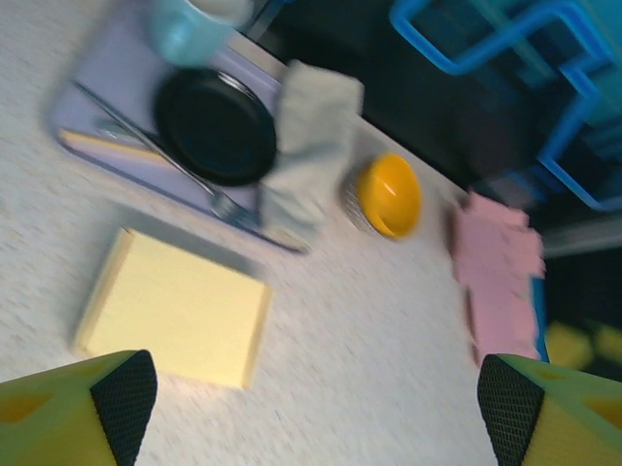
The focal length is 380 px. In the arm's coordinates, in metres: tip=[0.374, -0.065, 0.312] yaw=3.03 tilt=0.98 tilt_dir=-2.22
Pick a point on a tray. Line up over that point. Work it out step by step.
Tray: pixel (88, 120)
Spot straight below the gripper: (103, 358)
Error right in the picture ≈ -0.050 m
Error up in the picture ≈ 0.215 m
Picture right, in the arm's axes = (cos(yaw), sin(yaw)) = (cos(3.03), sin(3.03)) = (-0.994, 0.111)
Picture up, in the arm's axes = (-sin(yaw), cos(yaw)) = (-0.111, -0.994)
Move = error right × picture right + error up × picture up = -0.050 × (-0.994, 0.111) + 0.215 × (-0.111, -0.994) = (0.026, -0.219) m
New position = tip + move = (0.374, -0.065) + (0.026, -0.219) = (0.400, -0.284) m
Length of the move = √(0.026² + (-0.219)²) = 0.221 m
Already lined up (within 0.02 m)? 0.221 ≥ 0.02, so no
